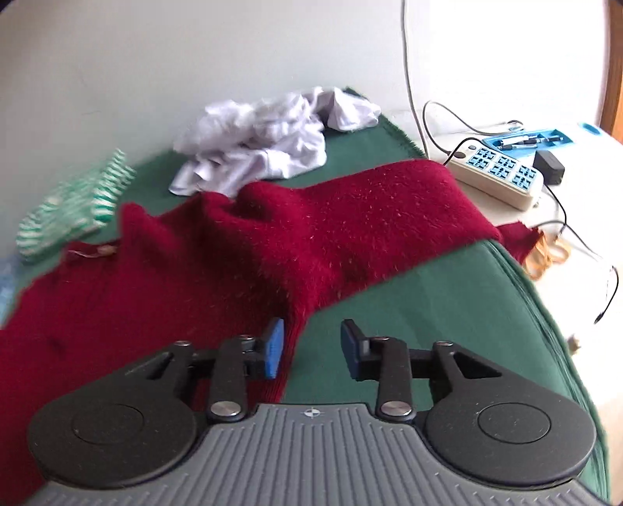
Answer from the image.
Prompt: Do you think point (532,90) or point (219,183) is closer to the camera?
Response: The nearer one is point (219,183).

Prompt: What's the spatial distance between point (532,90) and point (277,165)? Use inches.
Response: It's about 24.7 inches.

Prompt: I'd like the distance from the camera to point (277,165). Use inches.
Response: The camera is 10.5 inches from point (277,165).

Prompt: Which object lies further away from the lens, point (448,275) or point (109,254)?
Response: It's point (109,254).

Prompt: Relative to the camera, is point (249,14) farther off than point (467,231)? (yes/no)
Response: Yes.

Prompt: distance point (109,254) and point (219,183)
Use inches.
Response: Roughly 6.3 inches in a straight line.

